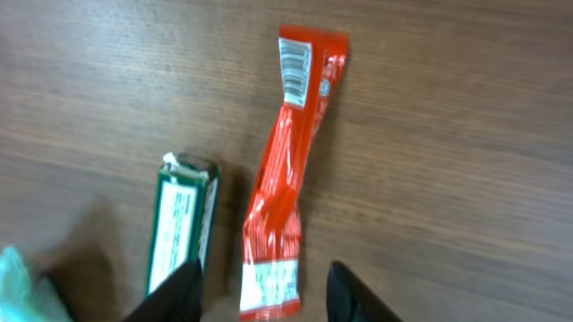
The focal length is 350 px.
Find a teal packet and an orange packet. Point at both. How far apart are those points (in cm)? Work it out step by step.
Teal packet: at (5, 309), depth ≈ 17.4 cm
Orange packet: at (314, 50), depth ≈ 16.5 cm
Offset in the image plane ≈ 19.9 cm
Depth offset = 17.4 − 16.5 = 0.9 cm
Distance = √(offset in the image plane² + depth offset²) = √(19.9² + 0.9²) = 19.9 cm
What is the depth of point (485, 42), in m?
0.163
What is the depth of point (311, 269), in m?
0.188
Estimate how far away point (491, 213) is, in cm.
16.9
